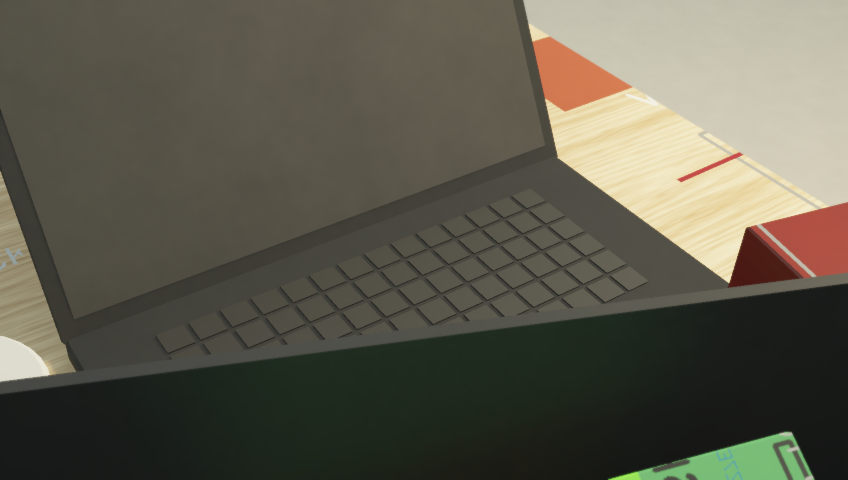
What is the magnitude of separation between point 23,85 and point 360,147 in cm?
19.8

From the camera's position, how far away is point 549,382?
0.909 feet

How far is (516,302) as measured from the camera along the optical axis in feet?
1.898

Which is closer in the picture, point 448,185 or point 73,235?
point 73,235

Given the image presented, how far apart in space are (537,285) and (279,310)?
151 mm

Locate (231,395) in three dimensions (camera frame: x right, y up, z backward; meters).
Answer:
(-0.048, -0.039, -0.253)

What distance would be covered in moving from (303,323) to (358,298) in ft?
0.121

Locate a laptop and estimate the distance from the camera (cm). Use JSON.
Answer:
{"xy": [298, 175], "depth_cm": 60.3}

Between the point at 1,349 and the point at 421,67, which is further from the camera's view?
the point at 421,67

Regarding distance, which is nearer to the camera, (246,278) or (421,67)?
(246,278)

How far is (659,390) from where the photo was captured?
290 mm

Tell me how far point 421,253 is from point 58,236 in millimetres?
208

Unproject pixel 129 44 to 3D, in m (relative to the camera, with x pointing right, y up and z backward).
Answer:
(-0.160, 0.106, -0.546)

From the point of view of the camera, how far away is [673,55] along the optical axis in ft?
8.315

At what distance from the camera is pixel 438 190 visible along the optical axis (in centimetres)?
65.5

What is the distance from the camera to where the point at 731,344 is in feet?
0.934

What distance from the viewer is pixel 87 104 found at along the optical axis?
53.7 centimetres

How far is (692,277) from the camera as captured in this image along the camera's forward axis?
0.604 meters
